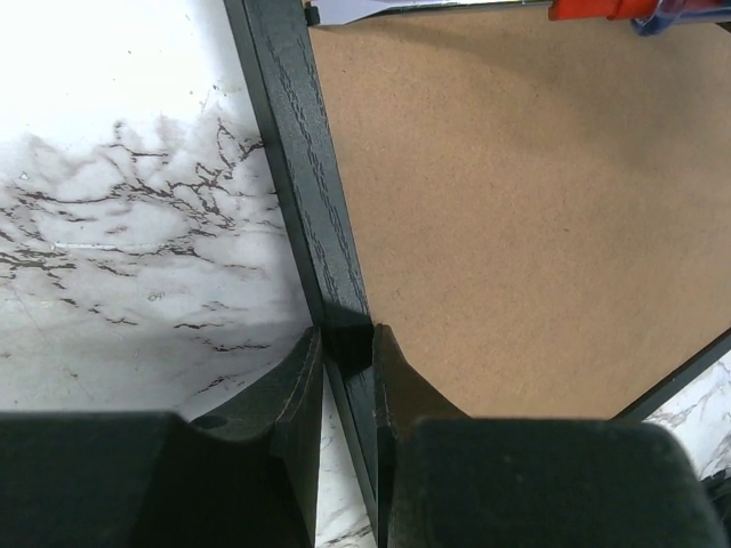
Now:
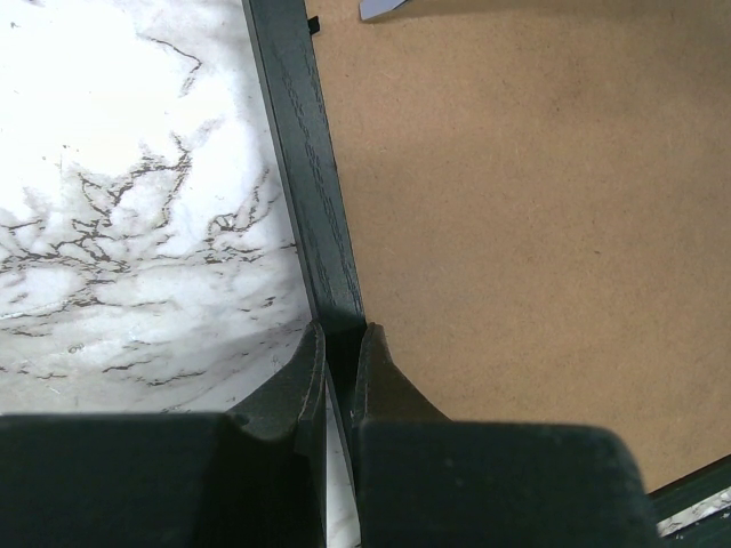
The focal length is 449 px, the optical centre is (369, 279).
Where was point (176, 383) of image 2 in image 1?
[239, 352]
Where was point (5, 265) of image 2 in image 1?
[114, 191]
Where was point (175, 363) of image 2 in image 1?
[244, 332]
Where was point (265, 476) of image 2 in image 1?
on the gripper
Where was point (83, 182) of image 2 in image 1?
[220, 128]
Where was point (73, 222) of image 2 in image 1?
[197, 165]
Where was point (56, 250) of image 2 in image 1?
[170, 189]
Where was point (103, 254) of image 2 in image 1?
[214, 205]
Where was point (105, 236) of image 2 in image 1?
[222, 188]
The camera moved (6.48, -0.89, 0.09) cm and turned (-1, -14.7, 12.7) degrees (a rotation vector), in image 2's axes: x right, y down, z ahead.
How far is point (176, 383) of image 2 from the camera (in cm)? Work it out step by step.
Match in image 1: (239, 352)
Lens distortion: small
Corrected for the turn = (239, 352) rotated by (1, 14.7, -12.7) degrees = (374, 355)
Disparity in x = 374 - 176 = 198 px
Pixels from centre = 374 - 369 = 5 px
Depth = (focal length * move right - pixels from centre * move ahead) / disparity = (449 * 6.48 - 5 * 0.09) / 198 = (2909.52 - 0.45) / 198 = 2909.07 / 198 = 14.7 cm
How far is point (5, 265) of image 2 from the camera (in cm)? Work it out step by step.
Match in image 1: (114, 191)
Lens distortion: small
Corrected for the turn = (114, 191) rotated by (1, 14.7, -12.7) degrees = (236, 233)
Disparity in x = 236 - 5 = 231 px
Pixels from centre = 236 - 369 = -133 px
Depth = (focal length * move right - pixels from centre * move ahead) / disparity = (449 * 6.48 - (-133) * 0.09) / 231 = (2909.52 - (-11.97)) / 231 = 2921.49 / 231 = 12.6 cm
